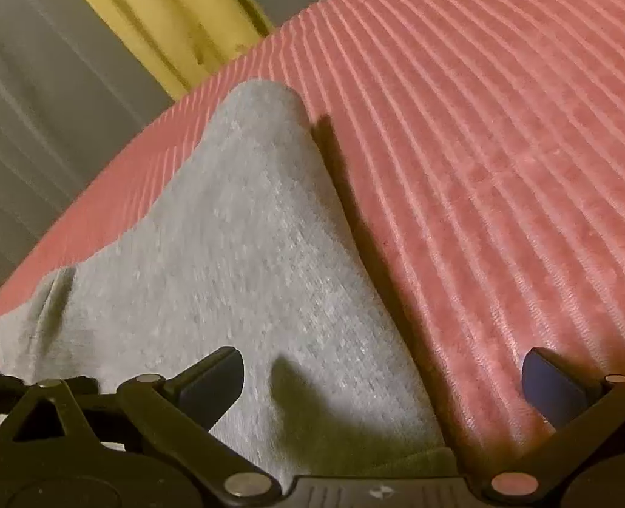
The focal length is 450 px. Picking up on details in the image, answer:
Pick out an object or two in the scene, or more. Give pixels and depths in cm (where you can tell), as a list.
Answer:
- pants [254,247]
- bedspread [587,175]: 15.7 cm

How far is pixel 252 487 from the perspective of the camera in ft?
0.193

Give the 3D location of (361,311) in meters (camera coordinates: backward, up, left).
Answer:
(-0.148, -0.019, -0.016)

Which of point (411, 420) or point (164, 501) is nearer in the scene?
point (164, 501)

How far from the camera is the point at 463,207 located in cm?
18.7

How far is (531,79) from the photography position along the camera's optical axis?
0.661 ft

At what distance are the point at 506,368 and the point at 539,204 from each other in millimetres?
71

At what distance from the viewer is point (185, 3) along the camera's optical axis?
0.976 metres

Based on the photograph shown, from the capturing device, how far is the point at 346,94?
289mm

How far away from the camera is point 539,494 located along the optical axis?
50 millimetres

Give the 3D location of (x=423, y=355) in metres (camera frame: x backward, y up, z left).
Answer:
(-0.163, -0.039, -0.041)

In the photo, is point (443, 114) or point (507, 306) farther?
point (443, 114)

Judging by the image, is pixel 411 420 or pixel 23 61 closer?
pixel 411 420

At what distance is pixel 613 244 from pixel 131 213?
38.7 centimetres

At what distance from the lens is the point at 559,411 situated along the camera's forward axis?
94 millimetres

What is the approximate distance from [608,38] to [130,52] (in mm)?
1119

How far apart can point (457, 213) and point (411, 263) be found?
30mm

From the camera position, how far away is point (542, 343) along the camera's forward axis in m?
0.138
